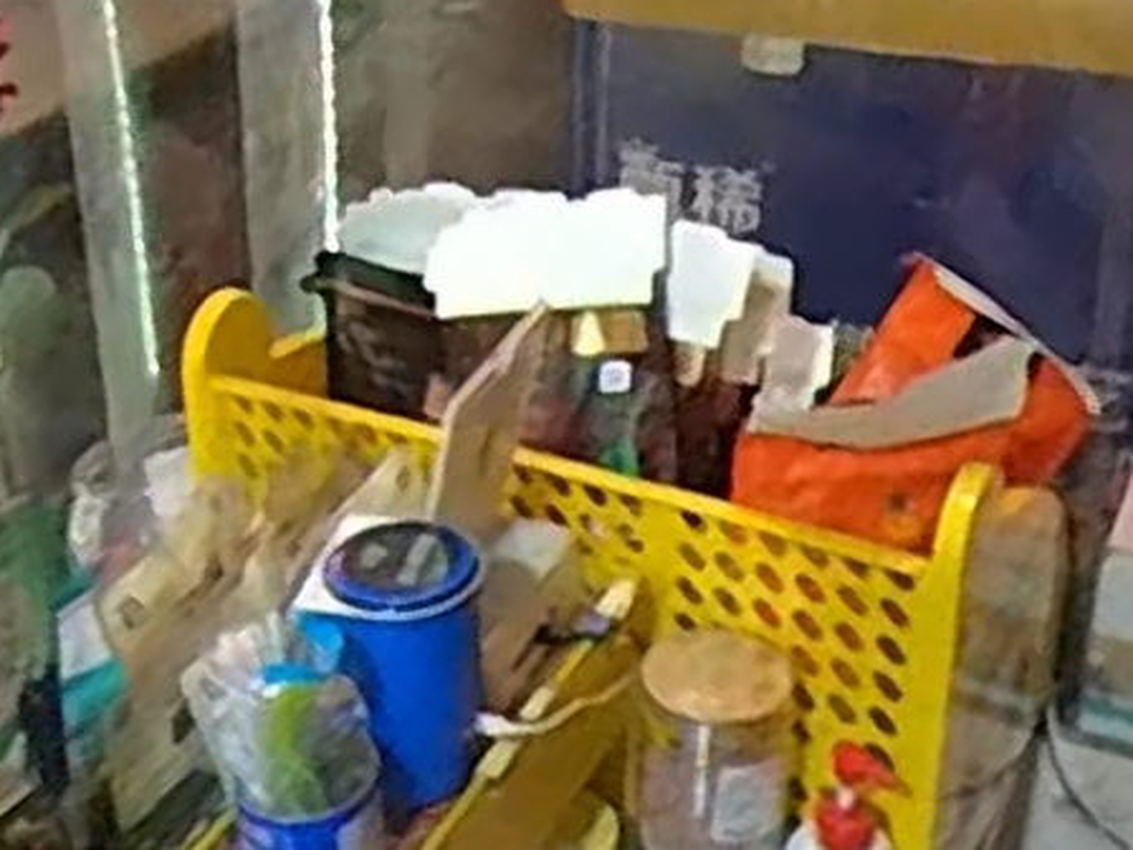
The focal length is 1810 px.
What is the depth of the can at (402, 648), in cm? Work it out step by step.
Edges: (353, 531), (465, 784)
True size ~ 12.9 cm
Apparent size = sqrt((465 - 353)**2 + (784 - 531)**2) = 277 px
Distance = focal length * true size / apparent size = 1810 * 12.9 / 277 = 84.3 cm
